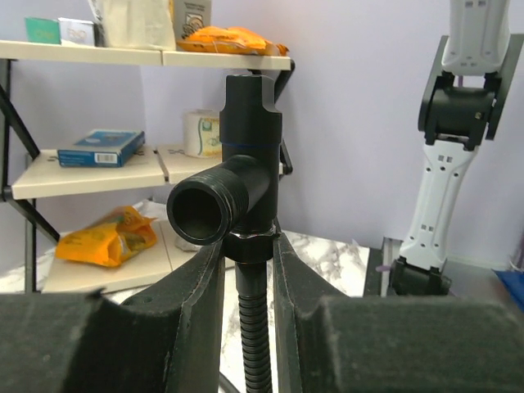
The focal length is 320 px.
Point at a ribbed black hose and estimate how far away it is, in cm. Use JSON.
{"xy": [251, 306], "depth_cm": 14.6}
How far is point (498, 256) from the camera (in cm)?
76.1
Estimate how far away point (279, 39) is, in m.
0.778
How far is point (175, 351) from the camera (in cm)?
6.0
